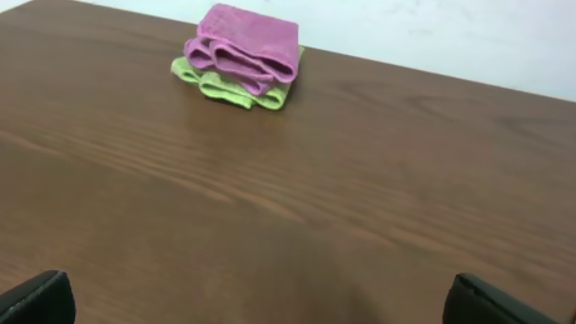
Q1. I need to know: is the spot at pixel 397,217 nearer the camera than the spot at pixel 457,174 is? (yes/no)
A1. Yes

Q2. Estimate the distance between the camera and the spot at pixel 4,174. Report lengths in millimetres. No need to be exact.
A2. 322 mm

Q3. How far does the camera sit from the spot at pixel 476,260 (millimetres)? No need to be exact.
A3. 328 mm

Q4. Guess how far the spot at pixel 38,74 is from the lens. Report lengths in millimetres. No need to be exact.
A4. 450 mm

Q5. How far is the spot at pixel 457,174 located from the spot at pixel 476,260 (millimetres)? No need to be exact.
A5. 109 mm

